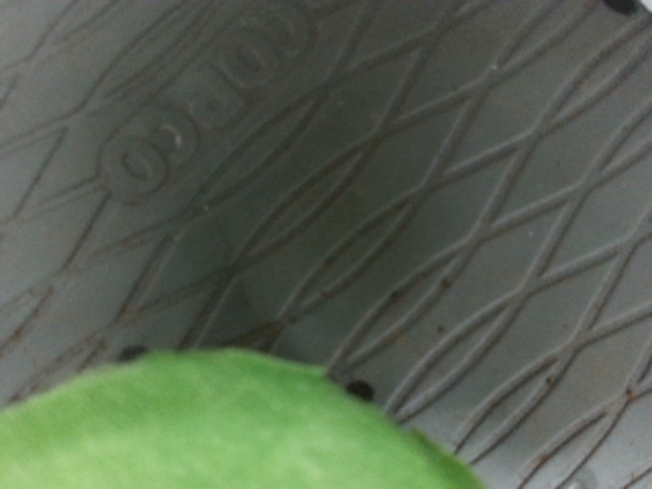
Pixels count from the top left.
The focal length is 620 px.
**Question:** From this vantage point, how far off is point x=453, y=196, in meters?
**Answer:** 0.087 meters.

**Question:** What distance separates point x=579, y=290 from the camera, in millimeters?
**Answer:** 87 millimeters.

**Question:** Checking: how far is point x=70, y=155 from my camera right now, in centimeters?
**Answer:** 8.6 centimeters.

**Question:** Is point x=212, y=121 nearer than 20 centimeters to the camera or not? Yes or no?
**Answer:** Yes.

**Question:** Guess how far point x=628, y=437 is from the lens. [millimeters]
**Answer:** 86 millimeters.

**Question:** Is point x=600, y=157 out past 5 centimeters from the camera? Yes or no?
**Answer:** Yes.

